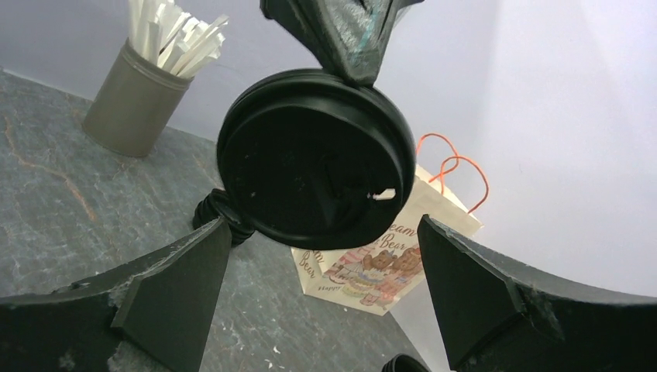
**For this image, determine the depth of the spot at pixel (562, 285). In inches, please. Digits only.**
3.0

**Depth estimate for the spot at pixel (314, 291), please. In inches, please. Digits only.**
22.4

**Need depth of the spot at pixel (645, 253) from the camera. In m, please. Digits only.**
0.519

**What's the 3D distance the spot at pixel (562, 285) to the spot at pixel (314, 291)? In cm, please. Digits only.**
52.3

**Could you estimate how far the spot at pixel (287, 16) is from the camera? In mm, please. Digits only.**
155

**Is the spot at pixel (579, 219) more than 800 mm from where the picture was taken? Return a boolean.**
false

